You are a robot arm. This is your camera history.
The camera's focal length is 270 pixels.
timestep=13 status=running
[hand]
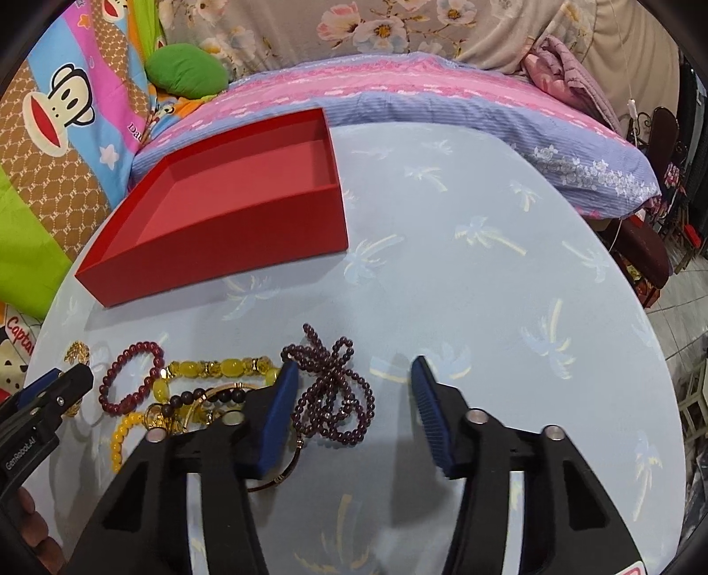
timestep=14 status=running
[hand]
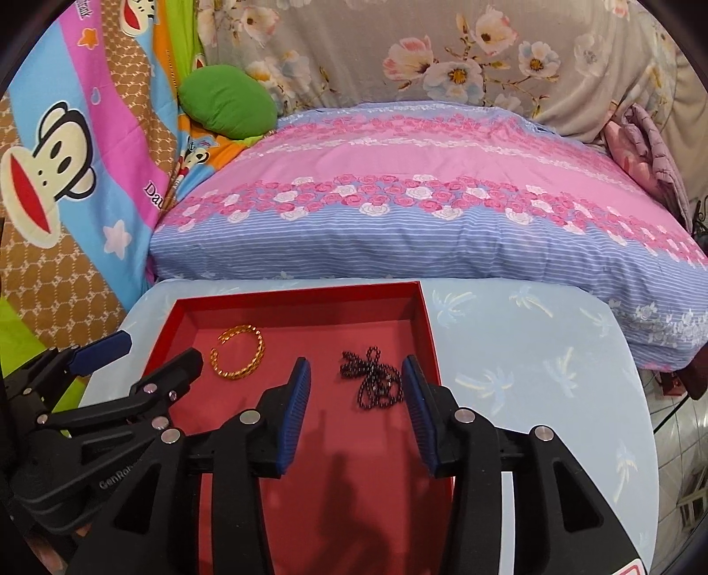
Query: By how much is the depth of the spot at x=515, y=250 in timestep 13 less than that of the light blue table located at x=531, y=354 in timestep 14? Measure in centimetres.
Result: 3.6 cm
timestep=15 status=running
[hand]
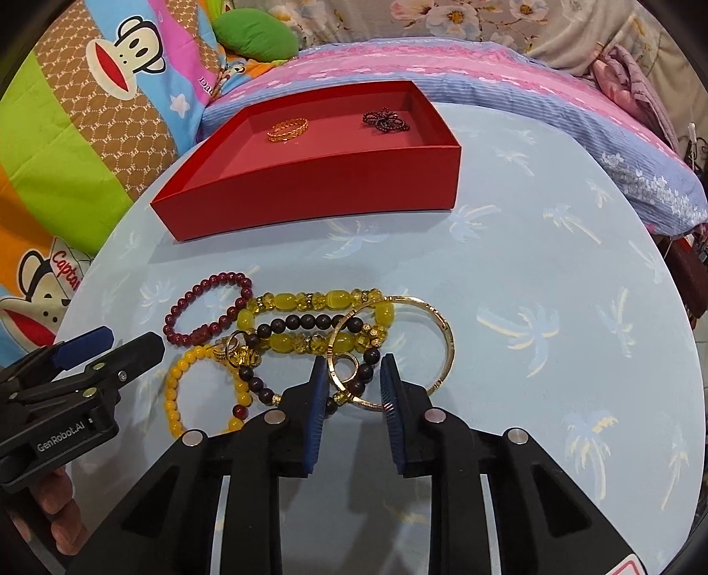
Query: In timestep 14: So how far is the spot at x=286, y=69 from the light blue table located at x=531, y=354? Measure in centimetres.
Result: 108.2 cm
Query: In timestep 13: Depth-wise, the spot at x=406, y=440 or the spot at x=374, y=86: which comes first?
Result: the spot at x=406, y=440
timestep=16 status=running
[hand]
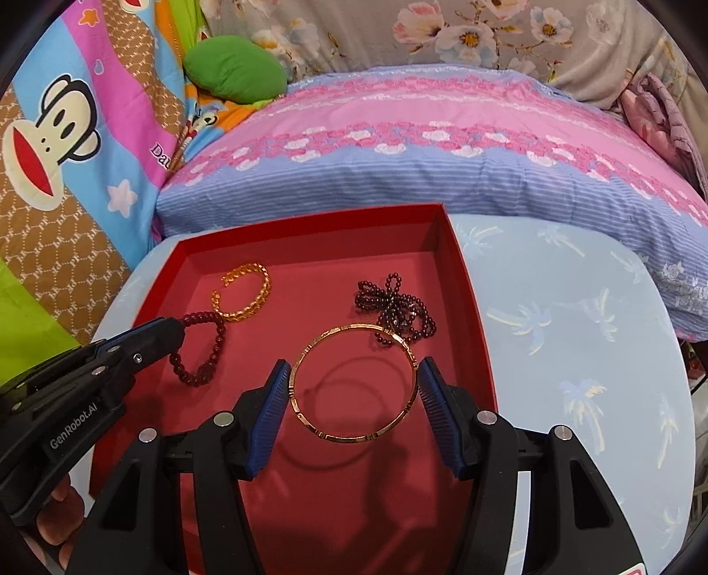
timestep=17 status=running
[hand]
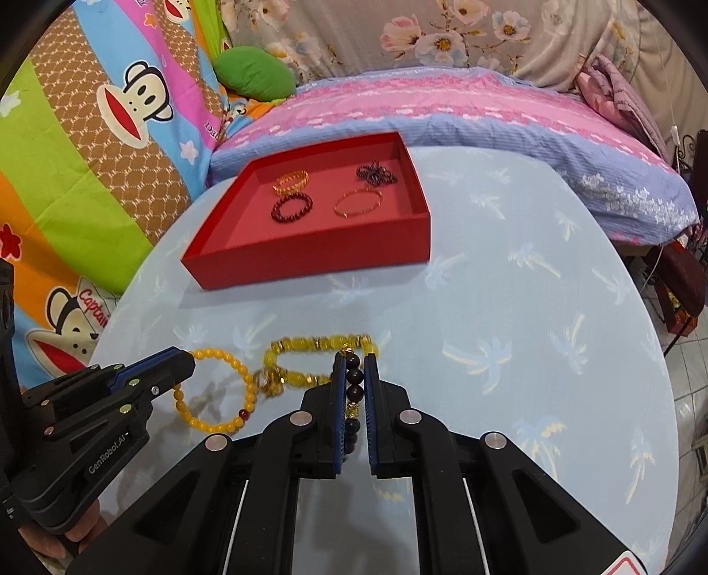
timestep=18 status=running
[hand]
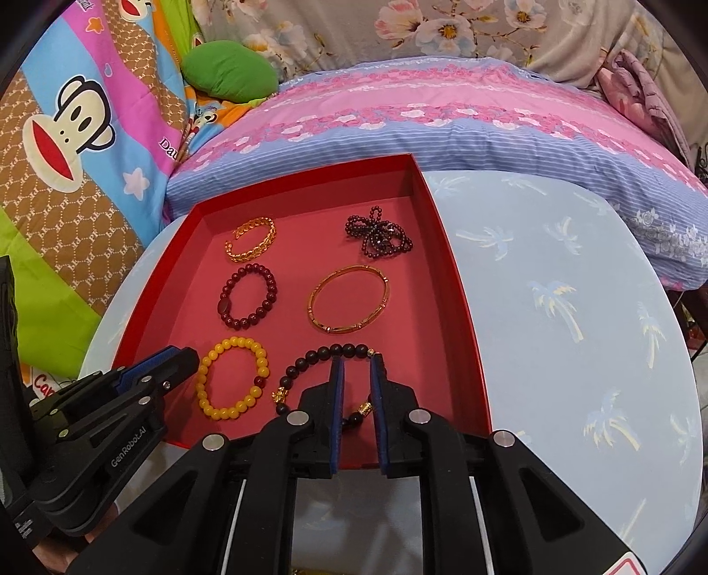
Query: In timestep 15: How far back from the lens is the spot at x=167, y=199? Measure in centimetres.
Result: 16.8 cm
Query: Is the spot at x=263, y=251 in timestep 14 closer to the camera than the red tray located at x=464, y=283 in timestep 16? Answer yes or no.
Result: no
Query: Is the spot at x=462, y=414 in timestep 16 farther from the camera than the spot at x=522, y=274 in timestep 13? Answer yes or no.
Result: no
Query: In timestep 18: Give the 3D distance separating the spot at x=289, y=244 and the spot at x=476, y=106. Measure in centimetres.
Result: 39.2 cm
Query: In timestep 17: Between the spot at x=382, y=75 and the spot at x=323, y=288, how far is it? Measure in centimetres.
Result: 108.0 cm
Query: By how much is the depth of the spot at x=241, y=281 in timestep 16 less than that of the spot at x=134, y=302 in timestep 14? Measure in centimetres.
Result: 10.2 cm
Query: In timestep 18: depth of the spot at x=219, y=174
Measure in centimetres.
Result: 36.3 cm
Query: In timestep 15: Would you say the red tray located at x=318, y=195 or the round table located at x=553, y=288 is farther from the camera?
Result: the red tray
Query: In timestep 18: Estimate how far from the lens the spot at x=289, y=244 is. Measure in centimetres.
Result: 24.9 cm
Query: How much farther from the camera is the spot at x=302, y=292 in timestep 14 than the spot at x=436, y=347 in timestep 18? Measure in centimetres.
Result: 6.9 cm
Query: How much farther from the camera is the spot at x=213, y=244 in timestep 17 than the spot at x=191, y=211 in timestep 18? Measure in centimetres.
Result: 3.9 cm
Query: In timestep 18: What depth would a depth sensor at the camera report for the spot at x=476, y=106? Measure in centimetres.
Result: 34.5 cm
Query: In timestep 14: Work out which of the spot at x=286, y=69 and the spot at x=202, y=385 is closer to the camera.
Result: the spot at x=202, y=385
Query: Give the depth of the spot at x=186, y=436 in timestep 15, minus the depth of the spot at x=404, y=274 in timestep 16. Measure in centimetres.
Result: -14.9 cm
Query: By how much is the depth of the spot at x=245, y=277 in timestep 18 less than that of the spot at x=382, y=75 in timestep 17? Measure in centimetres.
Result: 60.3 cm
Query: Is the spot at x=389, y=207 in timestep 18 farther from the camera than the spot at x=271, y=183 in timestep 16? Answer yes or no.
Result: no
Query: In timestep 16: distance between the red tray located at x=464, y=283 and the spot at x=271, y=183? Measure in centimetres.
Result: 26.5 cm
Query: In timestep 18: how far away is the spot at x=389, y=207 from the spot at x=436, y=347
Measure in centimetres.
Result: 15.0 cm
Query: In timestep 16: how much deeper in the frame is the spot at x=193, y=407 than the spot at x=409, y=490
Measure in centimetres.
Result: 4.9 cm
